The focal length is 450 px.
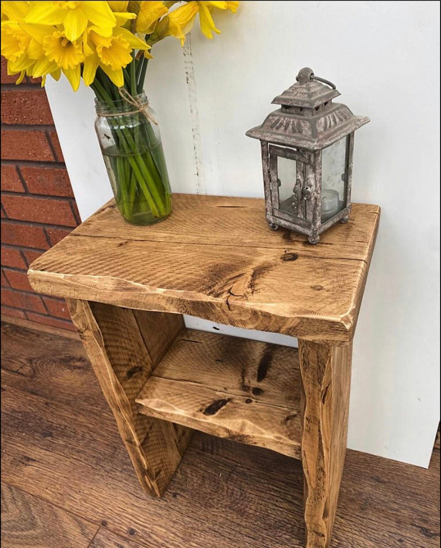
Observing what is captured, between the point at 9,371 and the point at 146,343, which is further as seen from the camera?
the point at 9,371

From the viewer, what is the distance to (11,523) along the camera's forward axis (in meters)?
1.21

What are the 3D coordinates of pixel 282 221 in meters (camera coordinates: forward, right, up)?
(0.80, 0.11, 0.09)

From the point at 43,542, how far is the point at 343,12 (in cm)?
134

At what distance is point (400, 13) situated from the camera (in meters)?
0.67

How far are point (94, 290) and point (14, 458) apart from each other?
0.92 m

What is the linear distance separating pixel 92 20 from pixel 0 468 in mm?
1300

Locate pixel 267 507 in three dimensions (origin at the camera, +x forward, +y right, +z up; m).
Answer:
(1.15, 0.12, -0.60)

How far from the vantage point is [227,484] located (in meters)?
1.22

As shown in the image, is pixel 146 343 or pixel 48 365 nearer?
pixel 146 343

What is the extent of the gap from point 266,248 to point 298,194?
0.36 feet

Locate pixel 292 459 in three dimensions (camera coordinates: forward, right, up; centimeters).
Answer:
(126, 20, -52)

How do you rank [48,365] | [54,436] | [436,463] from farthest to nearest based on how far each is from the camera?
1. [48,365]
2. [54,436]
3. [436,463]

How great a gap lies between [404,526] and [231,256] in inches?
32.6

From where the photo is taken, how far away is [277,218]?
0.80 m

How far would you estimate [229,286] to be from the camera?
70 cm

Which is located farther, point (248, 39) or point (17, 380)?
point (17, 380)

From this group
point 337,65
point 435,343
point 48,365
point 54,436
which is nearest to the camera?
point 337,65

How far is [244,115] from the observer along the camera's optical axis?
878 mm

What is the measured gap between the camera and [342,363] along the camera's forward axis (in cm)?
87

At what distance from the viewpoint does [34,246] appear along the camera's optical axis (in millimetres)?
1581

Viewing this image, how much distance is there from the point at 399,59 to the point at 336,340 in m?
0.46

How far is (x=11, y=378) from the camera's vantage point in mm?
1664
